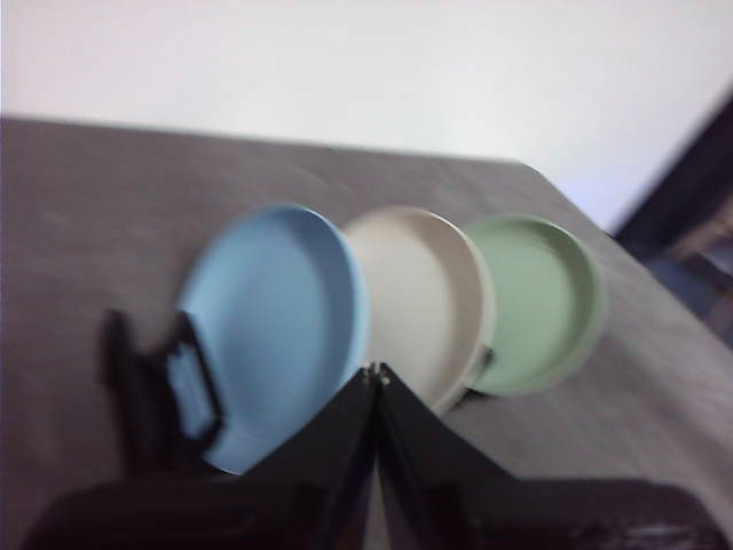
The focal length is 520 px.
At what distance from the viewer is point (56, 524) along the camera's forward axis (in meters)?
0.053

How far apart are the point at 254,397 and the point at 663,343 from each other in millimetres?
701

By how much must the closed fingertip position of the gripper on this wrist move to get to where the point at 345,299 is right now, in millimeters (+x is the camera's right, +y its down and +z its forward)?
(-21, -10, 227)

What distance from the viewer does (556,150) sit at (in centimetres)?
123.1

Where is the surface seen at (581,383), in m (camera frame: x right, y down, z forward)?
(0.266, 0.139, 0.675)

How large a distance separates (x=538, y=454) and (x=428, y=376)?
0.665 feet

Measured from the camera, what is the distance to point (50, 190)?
0.565 metres

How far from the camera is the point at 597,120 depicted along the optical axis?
122.1 cm

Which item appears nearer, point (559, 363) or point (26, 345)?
point (26, 345)

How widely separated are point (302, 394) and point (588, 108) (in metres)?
1.057

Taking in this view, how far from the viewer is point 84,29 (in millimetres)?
608

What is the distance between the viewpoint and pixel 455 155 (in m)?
1.080

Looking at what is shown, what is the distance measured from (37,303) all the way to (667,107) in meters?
1.429

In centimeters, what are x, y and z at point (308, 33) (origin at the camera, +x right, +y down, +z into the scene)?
(-9.5, -34.4, 74.2)

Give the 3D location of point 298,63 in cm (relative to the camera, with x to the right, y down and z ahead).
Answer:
(-11.3, -31.3, 76.8)

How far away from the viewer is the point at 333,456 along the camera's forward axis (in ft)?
0.281

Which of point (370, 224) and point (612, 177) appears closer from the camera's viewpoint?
point (370, 224)

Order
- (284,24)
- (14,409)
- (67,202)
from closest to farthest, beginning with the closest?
(14,409) → (67,202) → (284,24)

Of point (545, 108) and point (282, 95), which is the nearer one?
point (282, 95)

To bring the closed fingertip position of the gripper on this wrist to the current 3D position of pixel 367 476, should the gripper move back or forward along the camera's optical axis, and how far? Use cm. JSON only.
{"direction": "back", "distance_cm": 2.0}

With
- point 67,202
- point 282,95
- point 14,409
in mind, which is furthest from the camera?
point 282,95

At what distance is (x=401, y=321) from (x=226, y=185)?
358 millimetres

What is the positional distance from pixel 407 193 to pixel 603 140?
685 mm

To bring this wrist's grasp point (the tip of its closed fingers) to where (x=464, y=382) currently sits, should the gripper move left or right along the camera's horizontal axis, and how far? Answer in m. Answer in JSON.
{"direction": "right", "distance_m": 0.070}

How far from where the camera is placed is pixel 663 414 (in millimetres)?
694

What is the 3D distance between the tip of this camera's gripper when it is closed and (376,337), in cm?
35.0

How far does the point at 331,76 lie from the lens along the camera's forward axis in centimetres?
80.9
